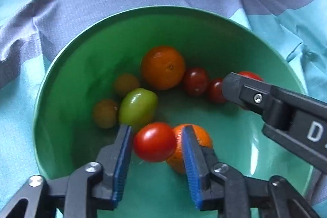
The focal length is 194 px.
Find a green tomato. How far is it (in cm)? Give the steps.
Position in the image: (138, 110)
Edges: (122, 101), (154, 117)
Size in pixels = sqrt((154 - 122)**2 + (117 - 101)**2) = 36 px
Physical size ~ 3.1 cm
Distance = focal length * physical size / size in pixels = 194 * 3.1 / 36 = 16.7 cm
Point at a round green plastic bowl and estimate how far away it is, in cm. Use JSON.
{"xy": [269, 154], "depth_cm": 15.0}
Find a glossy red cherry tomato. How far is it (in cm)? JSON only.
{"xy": [154, 142], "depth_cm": 10.7}
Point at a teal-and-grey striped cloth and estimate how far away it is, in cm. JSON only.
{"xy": [0, 65], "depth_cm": 16.8}
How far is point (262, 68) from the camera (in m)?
0.169
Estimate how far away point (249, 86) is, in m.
0.097
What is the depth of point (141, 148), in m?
0.109
